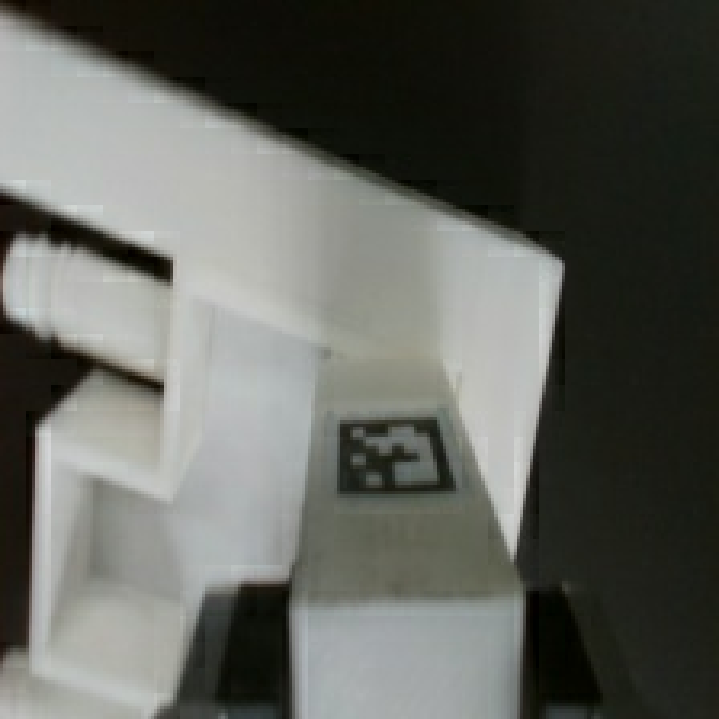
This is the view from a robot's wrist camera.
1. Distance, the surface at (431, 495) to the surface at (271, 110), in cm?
About 9.4 cm
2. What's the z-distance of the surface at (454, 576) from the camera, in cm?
About 6.9 cm
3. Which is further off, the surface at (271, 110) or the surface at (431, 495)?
The surface at (271, 110)
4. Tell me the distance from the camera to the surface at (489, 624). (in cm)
About 6.7 cm
